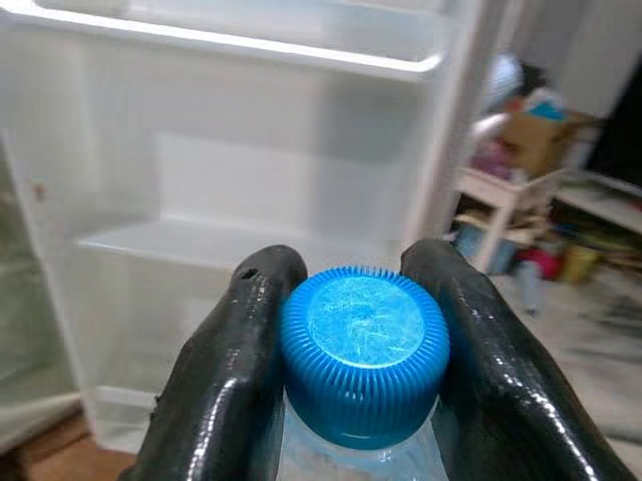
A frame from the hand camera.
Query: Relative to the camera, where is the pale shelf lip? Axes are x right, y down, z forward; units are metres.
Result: -0.135, -0.157, 0.312
